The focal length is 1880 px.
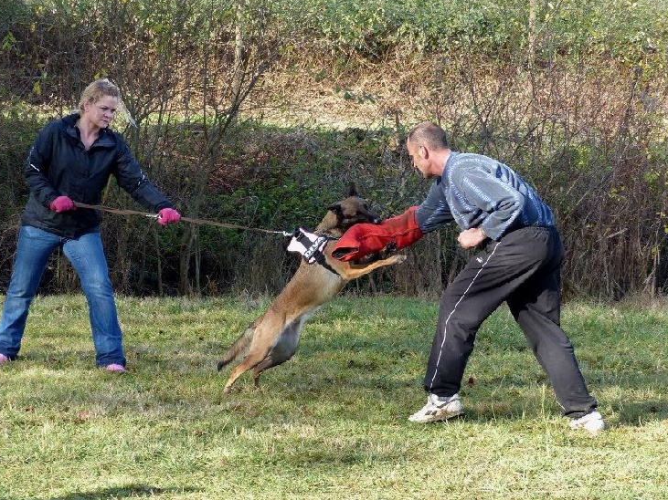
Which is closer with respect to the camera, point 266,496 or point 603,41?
point 266,496

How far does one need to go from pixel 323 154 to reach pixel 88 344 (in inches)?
446

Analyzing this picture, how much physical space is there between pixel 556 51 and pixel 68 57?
6.28 m

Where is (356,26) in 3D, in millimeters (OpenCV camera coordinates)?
(411, -4016, 33750)

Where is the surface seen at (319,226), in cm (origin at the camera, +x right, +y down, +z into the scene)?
(-12, -19, 1508)

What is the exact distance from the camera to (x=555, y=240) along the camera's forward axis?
36.6 feet

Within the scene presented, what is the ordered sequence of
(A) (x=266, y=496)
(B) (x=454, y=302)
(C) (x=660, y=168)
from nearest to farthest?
(A) (x=266, y=496) < (B) (x=454, y=302) < (C) (x=660, y=168)

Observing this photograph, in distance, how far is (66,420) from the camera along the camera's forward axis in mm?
11850

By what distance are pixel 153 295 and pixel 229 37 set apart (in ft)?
12.4

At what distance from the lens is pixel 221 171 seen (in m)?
26.6

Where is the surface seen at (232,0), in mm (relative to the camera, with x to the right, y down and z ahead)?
(-1259, -3103, 23303)

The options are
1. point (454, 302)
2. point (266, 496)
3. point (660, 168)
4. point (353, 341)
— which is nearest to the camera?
point (266, 496)

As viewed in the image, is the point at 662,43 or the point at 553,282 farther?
the point at 662,43

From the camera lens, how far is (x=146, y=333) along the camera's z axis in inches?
702

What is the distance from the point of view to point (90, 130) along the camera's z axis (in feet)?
45.8

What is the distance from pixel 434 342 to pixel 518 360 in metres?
4.24

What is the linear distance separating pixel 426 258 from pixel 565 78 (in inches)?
114

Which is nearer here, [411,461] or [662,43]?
[411,461]

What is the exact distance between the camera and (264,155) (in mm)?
27509

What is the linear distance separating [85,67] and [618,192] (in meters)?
6.88

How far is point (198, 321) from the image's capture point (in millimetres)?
19102

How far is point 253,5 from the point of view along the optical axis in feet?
76.7

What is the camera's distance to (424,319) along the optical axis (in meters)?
19.2
